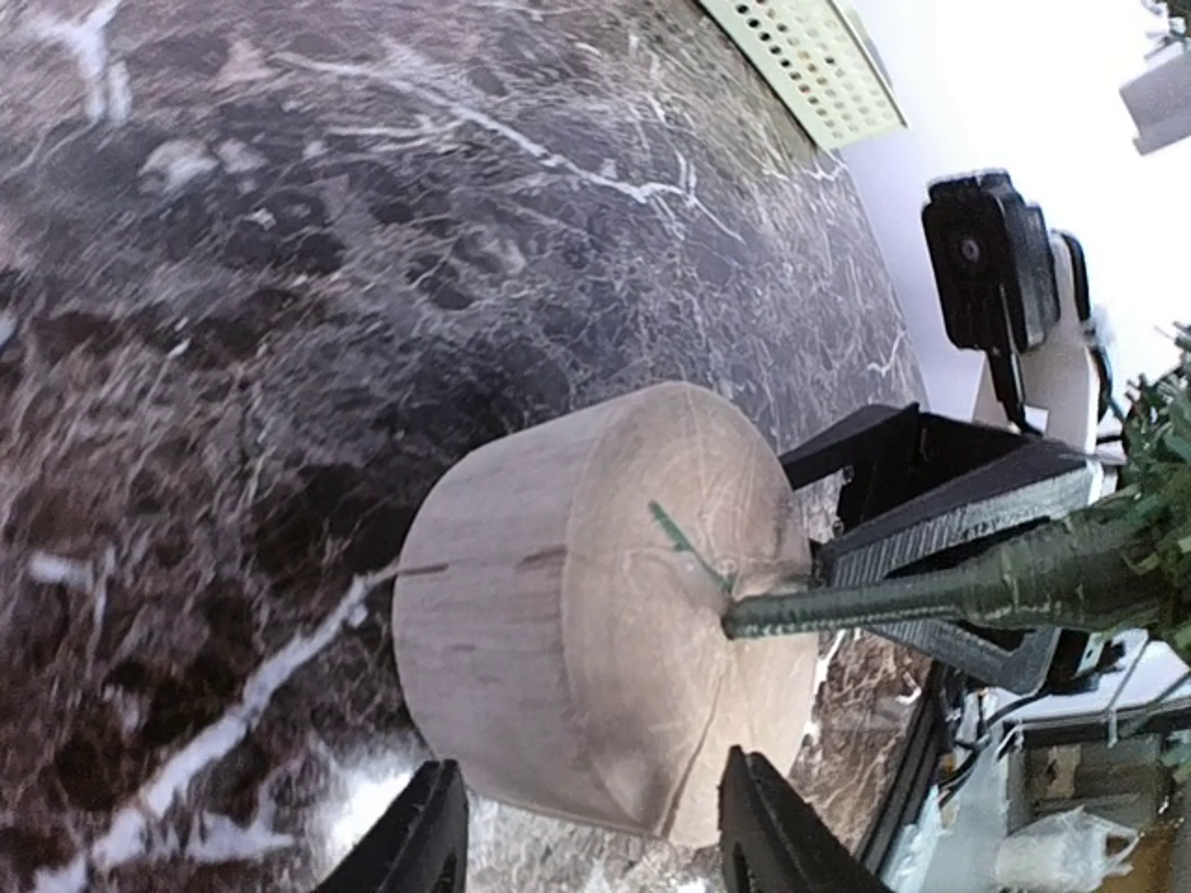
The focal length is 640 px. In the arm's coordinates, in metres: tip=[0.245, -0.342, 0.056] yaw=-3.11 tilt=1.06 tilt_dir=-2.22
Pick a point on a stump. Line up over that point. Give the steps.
Stump: pixel (577, 614)
Spot straight below the gripper: (594, 787)
Gap right in the picture ≈ -0.009 m
Gap up in the picture ≈ 0.028 m
Picture right, in the arm's axes = (cos(yaw), sin(yaw)) = (cos(-3.11), sin(-3.11)) = (-1.000, -0.032)
Picture up, in the arm's axes = (-sin(yaw), cos(yaw)) = (0.032, -1.000)
Move = gap right × picture right + gap up × picture up = -0.009 × (-1.000, -0.032) + 0.028 × (0.032, -1.000) = (0.010, -0.028) m
Target = tip + move = (0.245, -0.342) + (0.010, -0.028) = (0.255, -0.370) m
Length of the move = √(0.010² + (-0.028)²) = 0.030 m
Lined up before the move (within 0.02 m)? 0.030 ≥ 0.02, so no
